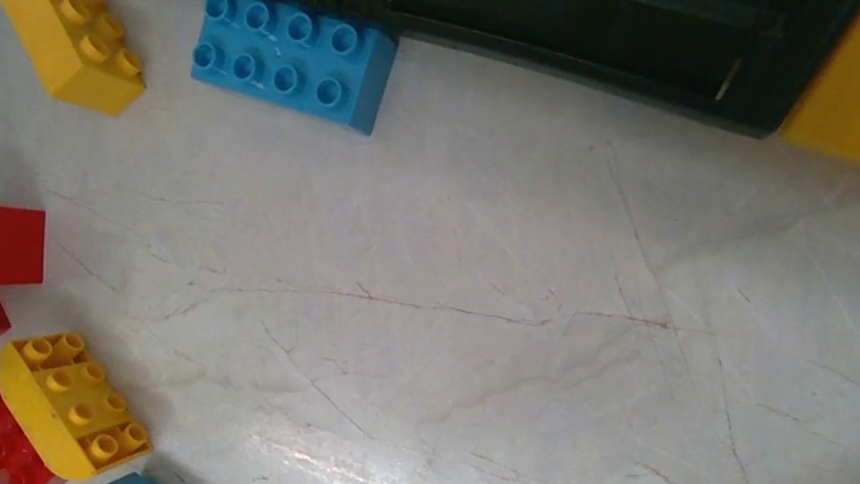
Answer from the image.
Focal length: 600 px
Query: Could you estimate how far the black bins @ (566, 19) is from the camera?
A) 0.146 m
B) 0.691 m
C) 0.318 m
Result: A
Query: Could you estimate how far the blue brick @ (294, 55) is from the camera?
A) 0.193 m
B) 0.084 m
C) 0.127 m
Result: A
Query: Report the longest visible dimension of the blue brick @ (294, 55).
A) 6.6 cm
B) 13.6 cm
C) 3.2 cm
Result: A
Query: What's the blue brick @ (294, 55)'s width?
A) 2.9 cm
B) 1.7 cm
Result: A
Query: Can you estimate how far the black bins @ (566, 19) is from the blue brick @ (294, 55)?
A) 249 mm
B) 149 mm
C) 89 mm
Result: C
